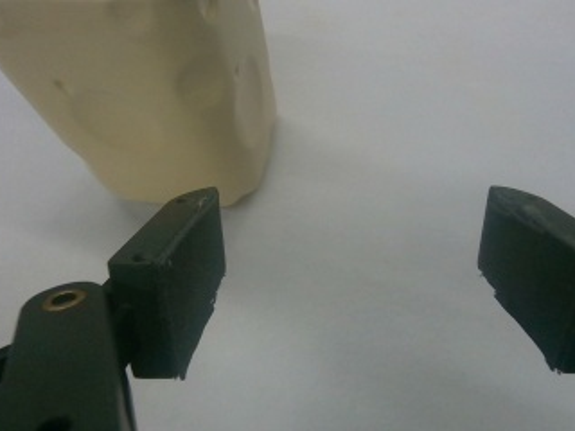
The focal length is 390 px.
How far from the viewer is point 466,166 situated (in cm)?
19.8

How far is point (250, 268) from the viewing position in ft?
0.593

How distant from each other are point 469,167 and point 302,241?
0.097 metres

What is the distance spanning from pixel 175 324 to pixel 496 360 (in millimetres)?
129

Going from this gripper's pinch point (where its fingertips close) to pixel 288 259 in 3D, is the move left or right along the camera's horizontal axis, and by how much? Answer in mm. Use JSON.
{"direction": "left", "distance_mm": 19}

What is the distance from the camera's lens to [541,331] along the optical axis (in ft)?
0.253

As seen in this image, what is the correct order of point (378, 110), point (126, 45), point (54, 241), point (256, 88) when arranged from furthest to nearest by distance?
point (378, 110) → point (54, 241) → point (256, 88) → point (126, 45)

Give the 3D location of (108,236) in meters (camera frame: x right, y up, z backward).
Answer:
(-0.087, -0.010, -0.200)

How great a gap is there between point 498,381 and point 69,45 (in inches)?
7.32

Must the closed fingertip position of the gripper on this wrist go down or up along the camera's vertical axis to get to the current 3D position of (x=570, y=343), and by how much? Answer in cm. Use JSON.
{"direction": "down", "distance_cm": 1.8}

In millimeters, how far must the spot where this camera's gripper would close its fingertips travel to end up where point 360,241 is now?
72

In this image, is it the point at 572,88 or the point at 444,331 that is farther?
the point at 572,88

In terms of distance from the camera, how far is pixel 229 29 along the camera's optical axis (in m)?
0.136

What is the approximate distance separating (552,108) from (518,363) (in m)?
0.153

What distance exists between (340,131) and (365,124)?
16 millimetres

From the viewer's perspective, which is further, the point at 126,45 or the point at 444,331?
the point at 444,331

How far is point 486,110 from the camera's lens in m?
0.217

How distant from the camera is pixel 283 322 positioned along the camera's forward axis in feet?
0.542

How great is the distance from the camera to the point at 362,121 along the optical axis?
22.4cm

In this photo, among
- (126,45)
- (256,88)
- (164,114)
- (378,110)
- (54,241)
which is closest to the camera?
(126,45)

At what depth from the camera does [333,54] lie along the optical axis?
26.0 cm

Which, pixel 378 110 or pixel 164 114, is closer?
pixel 164 114

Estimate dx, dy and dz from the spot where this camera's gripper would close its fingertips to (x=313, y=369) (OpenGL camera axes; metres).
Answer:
(-0.009, -0.054, -0.042)

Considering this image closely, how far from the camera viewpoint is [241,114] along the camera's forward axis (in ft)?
0.530

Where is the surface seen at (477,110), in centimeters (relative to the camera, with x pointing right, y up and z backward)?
(11.1, 6.2, -21.8)

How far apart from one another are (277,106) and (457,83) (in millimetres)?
112

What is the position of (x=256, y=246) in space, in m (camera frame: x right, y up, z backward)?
(-0.014, -0.015, -0.187)
